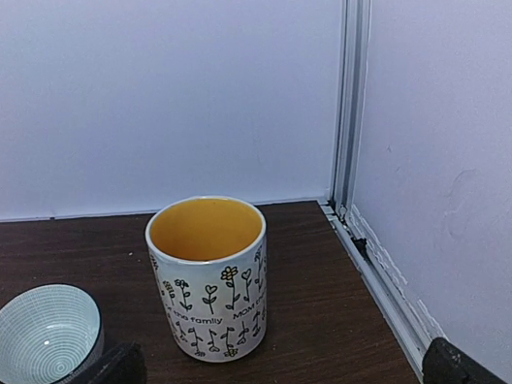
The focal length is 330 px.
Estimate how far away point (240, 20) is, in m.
0.405
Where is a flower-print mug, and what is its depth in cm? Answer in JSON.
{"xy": [207, 240], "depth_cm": 27.5}
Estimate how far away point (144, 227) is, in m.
0.437
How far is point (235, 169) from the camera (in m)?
0.496
